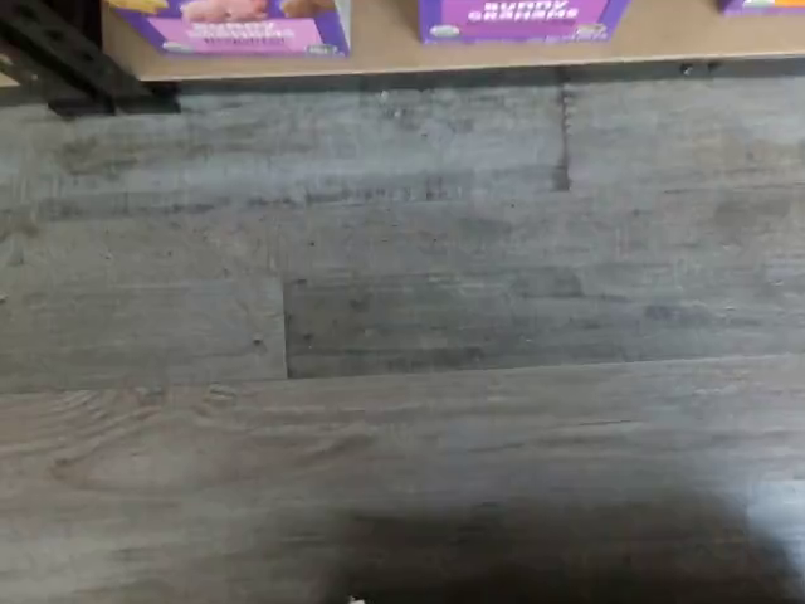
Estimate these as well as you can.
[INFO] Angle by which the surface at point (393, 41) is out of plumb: 89°
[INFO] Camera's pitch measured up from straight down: 4°
